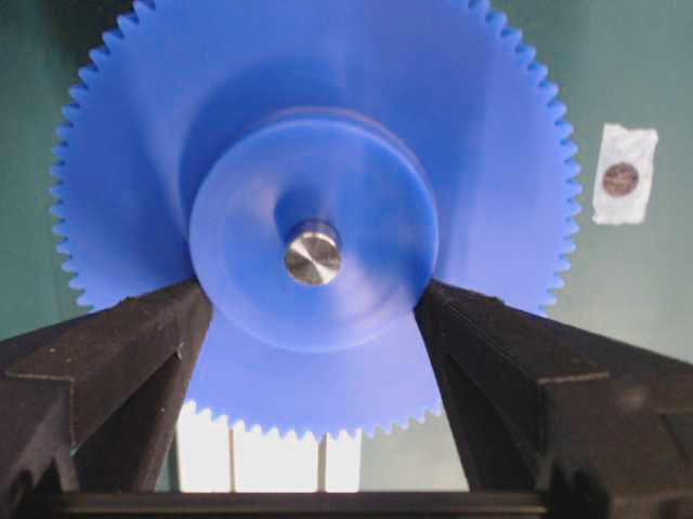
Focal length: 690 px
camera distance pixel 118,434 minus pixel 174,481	-118 millimetres
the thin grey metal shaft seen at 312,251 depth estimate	143 millimetres
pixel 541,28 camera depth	198 millimetres
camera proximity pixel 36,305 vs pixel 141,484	pixel 141,484
